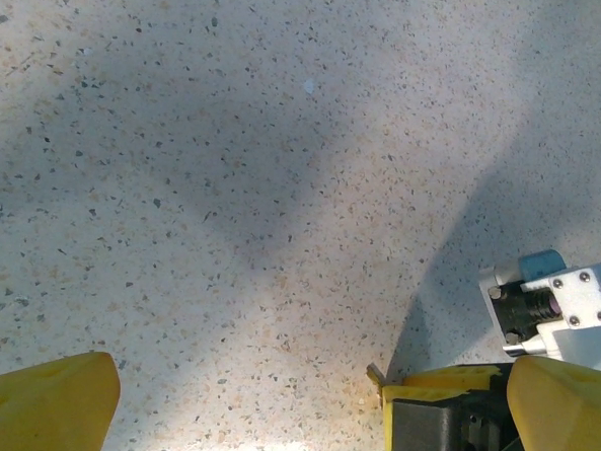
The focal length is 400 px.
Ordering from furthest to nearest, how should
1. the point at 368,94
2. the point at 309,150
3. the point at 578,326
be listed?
the point at 368,94
the point at 309,150
the point at 578,326

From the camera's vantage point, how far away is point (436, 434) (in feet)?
0.58

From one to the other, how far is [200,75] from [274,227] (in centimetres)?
8.9

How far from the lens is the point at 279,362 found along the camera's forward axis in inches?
8.29

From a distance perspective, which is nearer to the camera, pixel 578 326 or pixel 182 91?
pixel 578 326

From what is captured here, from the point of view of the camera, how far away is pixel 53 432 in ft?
0.24

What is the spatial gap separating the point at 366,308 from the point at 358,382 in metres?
0.04

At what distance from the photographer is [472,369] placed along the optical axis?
0.22 m

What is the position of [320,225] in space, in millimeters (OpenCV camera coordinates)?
(12, 0, 234)

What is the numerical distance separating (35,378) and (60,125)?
13.3 cm

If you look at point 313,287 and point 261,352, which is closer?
point 261,352

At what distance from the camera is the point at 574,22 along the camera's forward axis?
434mm

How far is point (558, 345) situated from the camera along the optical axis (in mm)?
157

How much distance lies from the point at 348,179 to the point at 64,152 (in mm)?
153

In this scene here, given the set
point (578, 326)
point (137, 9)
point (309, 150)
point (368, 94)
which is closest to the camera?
point (578, 326)

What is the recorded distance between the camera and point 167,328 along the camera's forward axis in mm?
185

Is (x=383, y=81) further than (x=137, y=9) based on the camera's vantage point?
Yes

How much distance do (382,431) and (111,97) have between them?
23.8 centimetres

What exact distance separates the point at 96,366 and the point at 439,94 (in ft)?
0.97

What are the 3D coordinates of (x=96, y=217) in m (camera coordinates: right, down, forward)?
(-0.091, -0.004, 0.176)

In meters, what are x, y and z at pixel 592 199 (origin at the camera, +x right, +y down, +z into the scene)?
(0.309, -0.028, 0.409)

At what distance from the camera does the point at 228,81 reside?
216mm

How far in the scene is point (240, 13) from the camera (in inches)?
8.84
